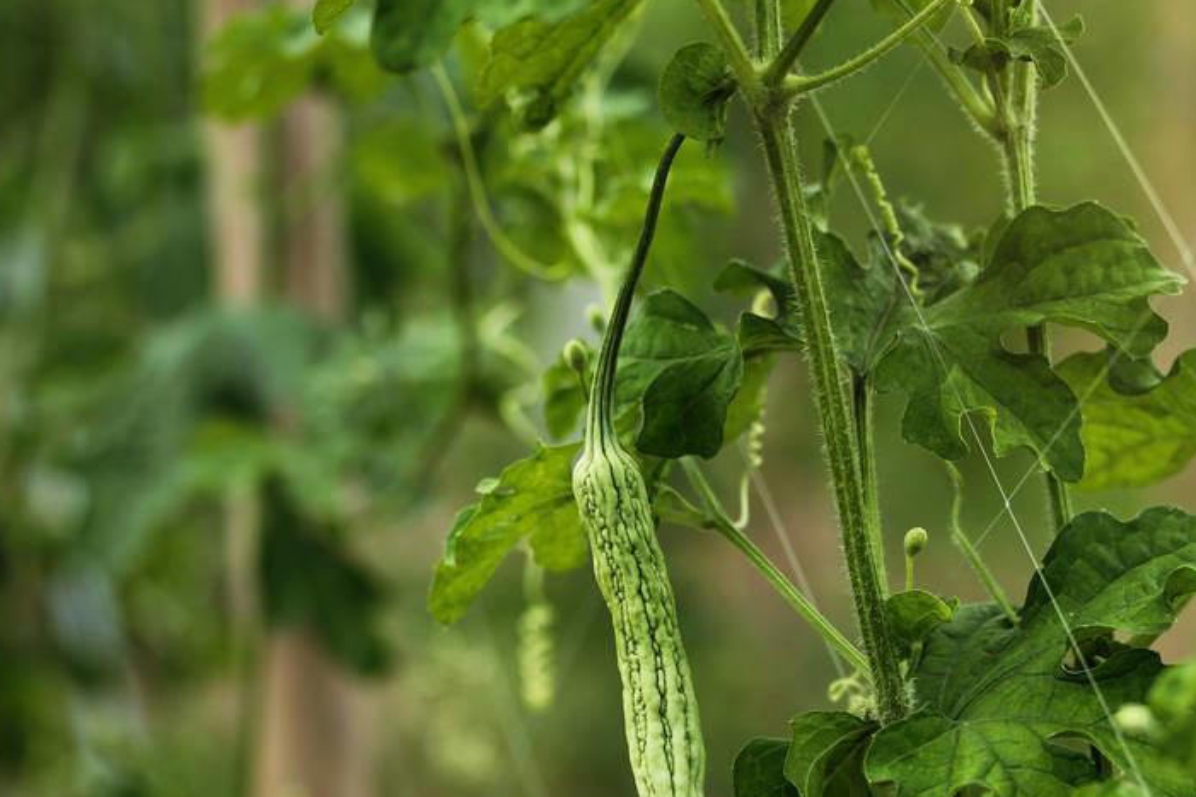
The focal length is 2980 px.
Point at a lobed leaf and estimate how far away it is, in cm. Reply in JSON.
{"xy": [1150, 569], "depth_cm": 103.4}
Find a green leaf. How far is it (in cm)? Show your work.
Position in the image: (1014, 721)
Edges: (872, 741), (1190, 780)
Size in the image = sqrt((1190 - 872)^2 + (780 - 741)^2) = 320 px
Actual size ≈ 10.9 cm
Depth = focal length * actual size / size in the image = 2980 * 10.9 / 320 = 101.5 cm
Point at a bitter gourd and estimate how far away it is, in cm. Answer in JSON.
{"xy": [642, 596], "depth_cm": 103.8}
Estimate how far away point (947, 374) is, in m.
1.069
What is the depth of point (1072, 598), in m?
1.052
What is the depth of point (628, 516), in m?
1.042
